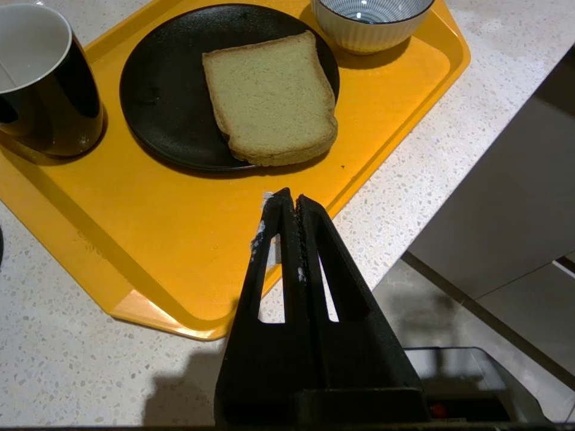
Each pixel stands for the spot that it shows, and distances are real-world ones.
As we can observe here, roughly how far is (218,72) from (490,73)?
0.274 meters

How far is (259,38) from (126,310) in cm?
29.3

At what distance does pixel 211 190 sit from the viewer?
0.333m

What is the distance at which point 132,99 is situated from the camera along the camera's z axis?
347mm

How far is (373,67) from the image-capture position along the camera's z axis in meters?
0.406

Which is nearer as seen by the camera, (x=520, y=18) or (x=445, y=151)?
(x=445, y=151)

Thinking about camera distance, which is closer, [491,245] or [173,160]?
[173,160]

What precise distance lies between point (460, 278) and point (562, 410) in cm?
43.3

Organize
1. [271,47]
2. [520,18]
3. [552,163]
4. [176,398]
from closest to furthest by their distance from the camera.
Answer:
[176,398] < [271,47] < [520,18] < [552,163]

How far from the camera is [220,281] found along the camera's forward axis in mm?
300

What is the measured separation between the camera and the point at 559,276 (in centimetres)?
81.3

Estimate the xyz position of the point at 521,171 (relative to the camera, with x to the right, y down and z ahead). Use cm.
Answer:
(39.6, -7.5, 69.4)

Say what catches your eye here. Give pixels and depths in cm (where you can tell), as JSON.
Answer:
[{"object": "black plate", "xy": [156, 102], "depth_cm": 35.7}, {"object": "bread", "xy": [272, 98], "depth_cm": 34.8}, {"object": "mug", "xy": [24, 84]}, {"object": "striped bowl", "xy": [371, 24], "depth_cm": 34.6}, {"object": "yellow tray", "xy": [161, 239], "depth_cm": 31.1}]

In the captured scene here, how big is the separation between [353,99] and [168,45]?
19.1 centimetres

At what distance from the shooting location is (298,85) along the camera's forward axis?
353 mm

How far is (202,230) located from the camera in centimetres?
31.7

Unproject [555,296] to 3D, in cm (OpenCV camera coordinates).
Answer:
(56.3, 17.0, 86.3)

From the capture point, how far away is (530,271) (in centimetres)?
85.9
